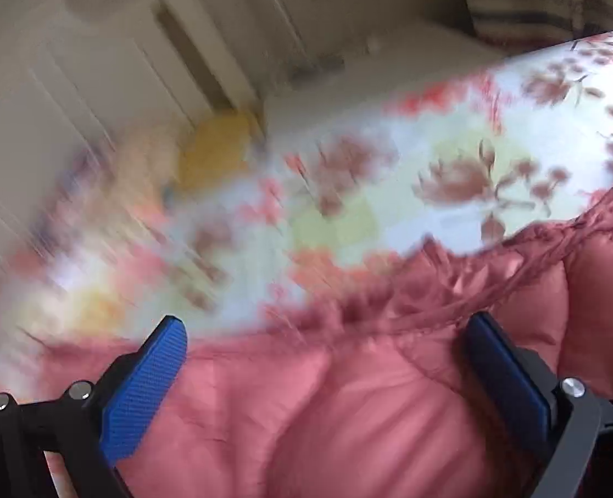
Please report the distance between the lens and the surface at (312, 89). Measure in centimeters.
Approximately 72.5 cm.
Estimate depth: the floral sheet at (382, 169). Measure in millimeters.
Approximately 237 mm.
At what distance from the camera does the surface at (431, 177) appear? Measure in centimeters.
Approximately 21.2 cm.
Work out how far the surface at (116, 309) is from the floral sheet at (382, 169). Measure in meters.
Approximately 0.255 m.
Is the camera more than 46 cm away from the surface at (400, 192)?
Nope.
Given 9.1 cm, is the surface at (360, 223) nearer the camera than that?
Nope.
